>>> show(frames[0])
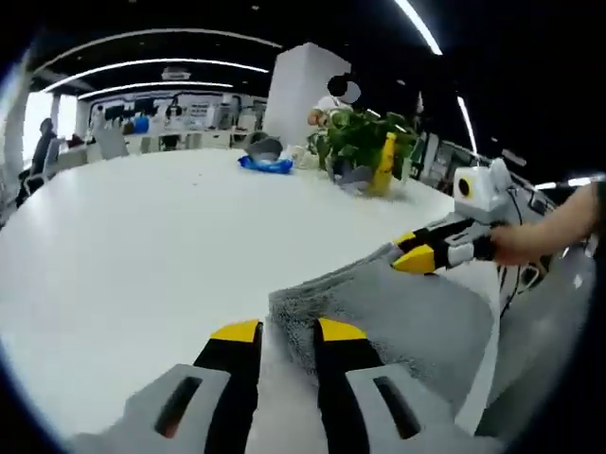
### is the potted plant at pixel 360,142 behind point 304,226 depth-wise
Yes

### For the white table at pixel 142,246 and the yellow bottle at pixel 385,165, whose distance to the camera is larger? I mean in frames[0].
The yellow bottle

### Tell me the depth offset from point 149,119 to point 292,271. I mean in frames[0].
-193.6 cm

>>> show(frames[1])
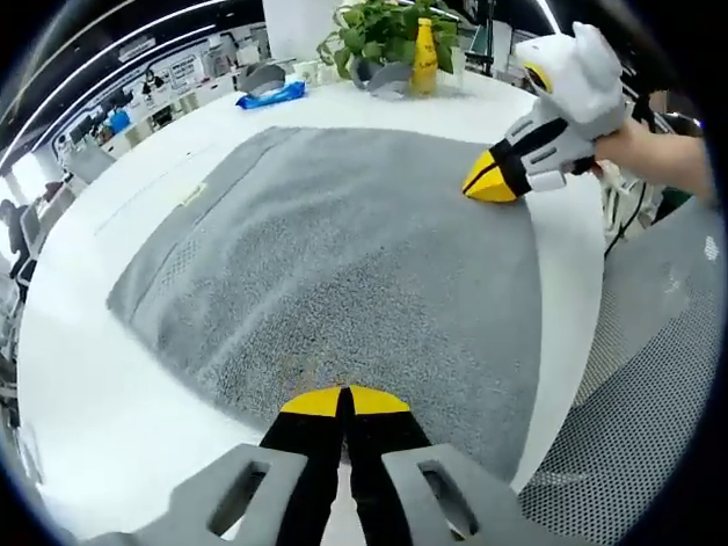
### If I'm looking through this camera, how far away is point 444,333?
13.7 cm

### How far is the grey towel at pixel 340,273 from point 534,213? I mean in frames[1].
21.1 cm

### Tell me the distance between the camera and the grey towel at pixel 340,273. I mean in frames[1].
16.0 cm

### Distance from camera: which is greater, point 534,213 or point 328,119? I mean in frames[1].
Point 328,119

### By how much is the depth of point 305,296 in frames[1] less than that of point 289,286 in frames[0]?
3.8 cm

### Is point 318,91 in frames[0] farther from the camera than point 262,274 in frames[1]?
Yes

